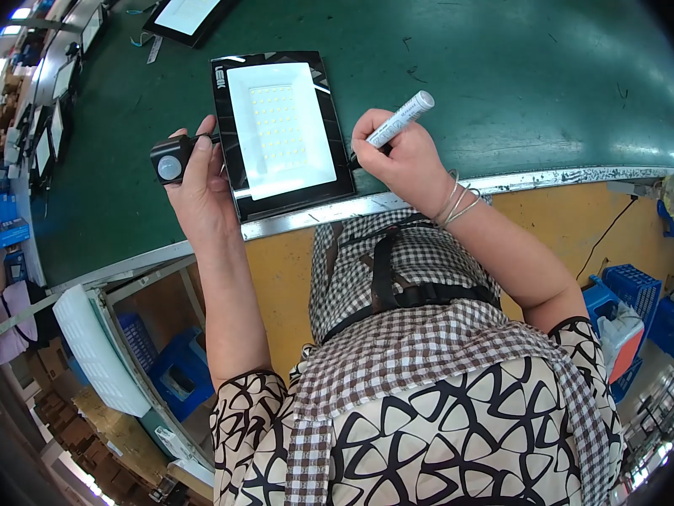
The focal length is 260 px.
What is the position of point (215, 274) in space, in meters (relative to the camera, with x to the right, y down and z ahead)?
(-0.118, 0.021, 0.233)

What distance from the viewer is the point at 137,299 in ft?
5.11

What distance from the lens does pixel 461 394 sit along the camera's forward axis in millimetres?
147

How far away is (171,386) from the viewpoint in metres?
1.01

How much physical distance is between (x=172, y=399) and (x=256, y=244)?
95.6 centimetres

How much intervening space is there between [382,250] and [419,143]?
16.6 cm

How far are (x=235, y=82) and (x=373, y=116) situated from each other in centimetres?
14.7

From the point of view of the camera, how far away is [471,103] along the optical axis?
25.1cm

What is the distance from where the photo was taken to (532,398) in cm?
12.1

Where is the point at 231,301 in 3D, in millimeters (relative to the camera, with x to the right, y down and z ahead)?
(-110, 50, 252)

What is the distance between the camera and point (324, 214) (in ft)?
1.00

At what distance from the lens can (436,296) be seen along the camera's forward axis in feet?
0.85

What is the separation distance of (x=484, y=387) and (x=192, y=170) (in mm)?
289

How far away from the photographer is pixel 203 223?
0.687ft

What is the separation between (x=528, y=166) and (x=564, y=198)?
1.13 meters

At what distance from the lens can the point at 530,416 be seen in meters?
0.12

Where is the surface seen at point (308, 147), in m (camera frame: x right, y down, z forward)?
(-0.031, -0.115, 0.265)

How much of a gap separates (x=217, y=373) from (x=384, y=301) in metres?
0.23
